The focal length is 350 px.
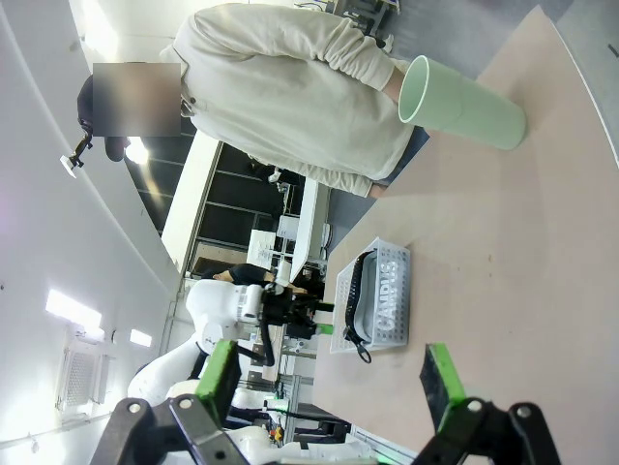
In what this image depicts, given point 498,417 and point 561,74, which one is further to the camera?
point 561,74

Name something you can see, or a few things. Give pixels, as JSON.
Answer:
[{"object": "cup", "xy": [464, 101]}, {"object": "basket", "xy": [339, 292]}]

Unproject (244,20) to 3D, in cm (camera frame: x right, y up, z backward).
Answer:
(-12.8, 47.6, -64.4)

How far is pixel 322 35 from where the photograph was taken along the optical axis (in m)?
0.65

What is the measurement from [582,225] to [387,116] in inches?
24.56

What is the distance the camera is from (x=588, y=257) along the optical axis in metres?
0.24

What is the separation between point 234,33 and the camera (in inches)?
25.93

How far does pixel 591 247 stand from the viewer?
0.24 meters

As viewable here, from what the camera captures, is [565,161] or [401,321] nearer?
[565,161]

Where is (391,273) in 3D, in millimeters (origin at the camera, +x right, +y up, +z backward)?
(144, -50, -571)

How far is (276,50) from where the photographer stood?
68.5cm

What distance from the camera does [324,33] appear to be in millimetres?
650

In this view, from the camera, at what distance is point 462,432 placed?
0.08 meters

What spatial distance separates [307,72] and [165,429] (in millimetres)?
798

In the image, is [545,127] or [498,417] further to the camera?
[545,127]

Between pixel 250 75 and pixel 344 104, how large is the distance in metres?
0.23

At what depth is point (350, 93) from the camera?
76.6 cm

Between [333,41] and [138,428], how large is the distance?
2.482 feet
